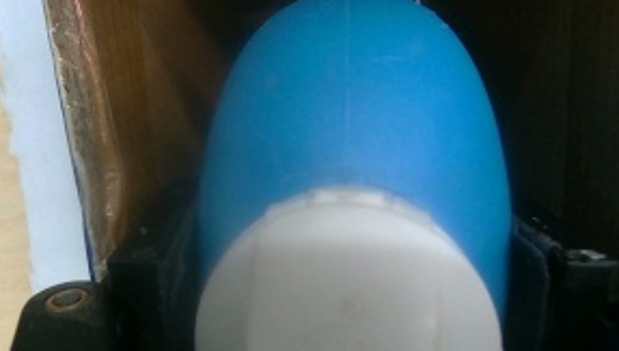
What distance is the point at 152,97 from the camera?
0.103 meters

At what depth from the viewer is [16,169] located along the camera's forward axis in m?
0.265

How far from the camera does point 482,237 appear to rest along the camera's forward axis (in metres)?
0.078

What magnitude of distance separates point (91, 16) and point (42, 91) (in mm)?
204

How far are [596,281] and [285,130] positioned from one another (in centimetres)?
5.3

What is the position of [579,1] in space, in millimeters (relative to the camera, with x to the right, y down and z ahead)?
(55, -35, 98)

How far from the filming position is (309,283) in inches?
2.39

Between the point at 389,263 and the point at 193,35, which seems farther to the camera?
the point at 193,35

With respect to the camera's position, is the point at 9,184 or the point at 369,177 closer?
the point at 369,177

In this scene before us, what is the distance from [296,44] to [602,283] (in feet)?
0.205

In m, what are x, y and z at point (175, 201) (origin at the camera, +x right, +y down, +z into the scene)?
(-0.025, 0.005, 0.087)

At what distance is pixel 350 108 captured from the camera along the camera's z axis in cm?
7.5

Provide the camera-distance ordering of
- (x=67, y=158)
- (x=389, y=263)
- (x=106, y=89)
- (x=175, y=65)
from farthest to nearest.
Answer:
1. (x=67, y=158)
2. (x=175, y=65)
3. (x=106, y=89)
4. (x=389, y=263)

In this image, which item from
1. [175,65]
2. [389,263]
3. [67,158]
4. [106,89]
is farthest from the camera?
[67,158]

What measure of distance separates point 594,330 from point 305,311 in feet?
0.159

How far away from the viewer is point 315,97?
7.7 cm

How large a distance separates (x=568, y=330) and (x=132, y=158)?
7.9 cm

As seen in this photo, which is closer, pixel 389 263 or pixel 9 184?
pixel 389 263

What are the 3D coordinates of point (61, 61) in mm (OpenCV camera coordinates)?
(-42, -19, 77)

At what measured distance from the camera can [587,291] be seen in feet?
0.238

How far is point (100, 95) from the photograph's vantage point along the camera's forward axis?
8.1 cm

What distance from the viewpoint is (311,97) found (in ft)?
0.252
